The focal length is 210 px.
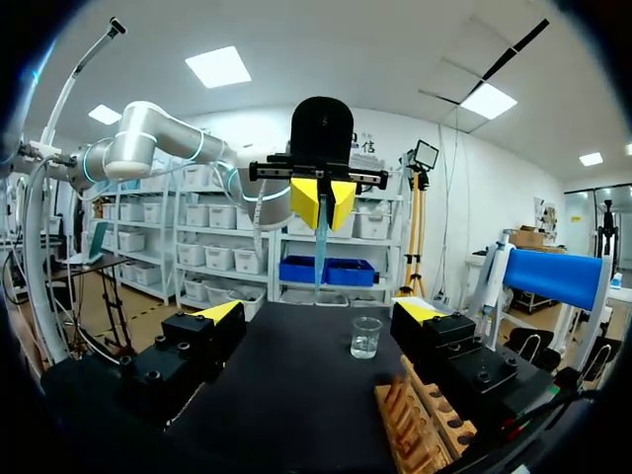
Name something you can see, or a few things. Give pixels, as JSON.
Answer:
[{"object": "test tube", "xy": [321, 252]}, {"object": "beaker", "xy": [365, 337]}]

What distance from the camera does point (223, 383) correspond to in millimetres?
265

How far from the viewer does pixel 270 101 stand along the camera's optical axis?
2285 millimetres

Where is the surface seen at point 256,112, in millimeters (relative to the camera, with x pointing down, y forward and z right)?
(-1592, 2392, -861)

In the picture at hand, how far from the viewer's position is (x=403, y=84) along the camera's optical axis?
67.94 inches

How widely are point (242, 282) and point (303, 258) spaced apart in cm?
75.9

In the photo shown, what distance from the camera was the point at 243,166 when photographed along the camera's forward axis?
0.350 metres

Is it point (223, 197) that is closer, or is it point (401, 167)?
point (401, 167)

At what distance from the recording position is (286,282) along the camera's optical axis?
1.833 meters

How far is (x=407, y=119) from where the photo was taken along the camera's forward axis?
92.94 inches

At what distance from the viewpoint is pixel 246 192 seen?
0.382 m

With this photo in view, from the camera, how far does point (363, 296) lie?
2286 mm

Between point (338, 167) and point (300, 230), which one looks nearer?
point (338, 167)

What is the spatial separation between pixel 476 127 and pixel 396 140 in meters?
1.377

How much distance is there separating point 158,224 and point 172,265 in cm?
58.4

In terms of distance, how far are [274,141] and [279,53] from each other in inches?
44.78

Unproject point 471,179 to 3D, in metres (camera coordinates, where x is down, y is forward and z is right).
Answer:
(-0.734, 2.356, 2.179)
